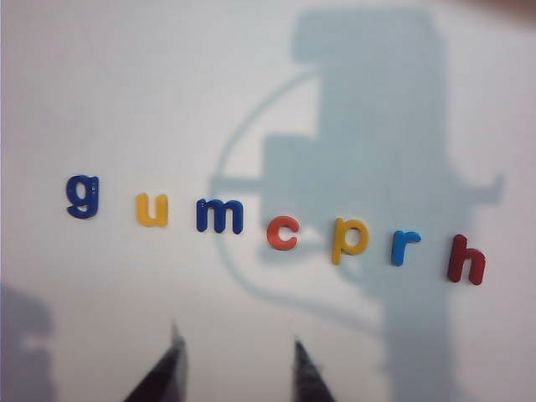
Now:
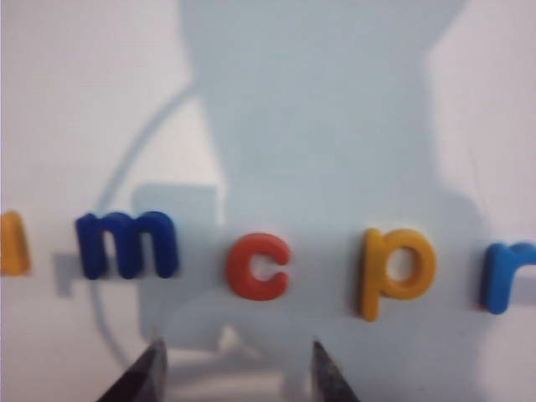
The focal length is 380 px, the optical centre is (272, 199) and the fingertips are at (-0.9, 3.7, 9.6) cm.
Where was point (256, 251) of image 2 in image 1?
[283, 225]
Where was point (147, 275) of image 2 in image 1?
[228, 232]
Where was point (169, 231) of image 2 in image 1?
[241, 211]
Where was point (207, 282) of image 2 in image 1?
[257, 238]
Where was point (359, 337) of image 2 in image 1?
[330, 274]
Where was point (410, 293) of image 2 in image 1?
[356, 251]
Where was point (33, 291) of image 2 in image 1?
[168, 235]
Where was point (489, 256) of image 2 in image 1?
[394, 236]
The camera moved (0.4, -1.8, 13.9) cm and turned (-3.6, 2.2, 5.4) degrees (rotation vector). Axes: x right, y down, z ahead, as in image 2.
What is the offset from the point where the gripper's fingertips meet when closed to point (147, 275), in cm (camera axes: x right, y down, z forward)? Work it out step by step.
Same point in image 1: (228, 232)
Lens distortion: small
With the camera's turn undone = (228, 232) rotated by (3.6, -2.2, -5.4) degrees = (216, 213)
Disparity in x = 216 - 147 = 69 px
Pixels from centre = 216 - 272 = -56 px
Depth = (focal length × move right - pixels from centre × move ahead) / disparity = (380 × 0.4 - (-56) × 13.9) / 69 = (152 - (-778.4)) / 69 = 930.4 / 69 = 13.5 cm
Right of the camera = (x - centre x) × depth / focal length = (147 - 272) × 13.5 / 380 = -4.4 cm
Down from the camera = (y - centre y) × depth / focal length = (275 - 199) × 13.5 / 380 = 2.7 cm
Offset = (right, down, depth) - fingertips = (-4.4, 2.7, 13.5) - (-0.9, 3.7, 9.6) = (-3.5, -1.0, 3.9) cm
Between the fingers? no
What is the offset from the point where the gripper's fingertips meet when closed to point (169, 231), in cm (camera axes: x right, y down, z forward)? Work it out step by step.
Same point in image 1: (241, 211)
Lens distortion: small
With the camera's turn undone = (241, 211) rotated by (3.6, -2.2, -5.4) degrees = (226, 191)
Disparity in x = 226 - 169 = 57 px
Pixels from centre = 226 - 272 = -46 px
Depth = (focal length × move right - pixels from centre × move ahead) / disparity = (380 × 0.4 - (-46) × 13.9) / 57 = (152 - (-639.4)) / 57 = 791.4 / 57 = 13.9 cm
Right of the camera = (x - centre x) × depth / focal length = (169 - 272) × 13.9 / 380 = -3.8 cm
Down from the camera = (y - centre y) × depth / focal length = (231 - 199) × 13.9 / 380 = 1.2 cm
Offset = (right, down, depth) - fingertips = (-3.8, 1.2, 13.9) - (-0.9, 3.7, 9.6) = (-2.9, -2.5, 4.3) cm
Between the fingers? no
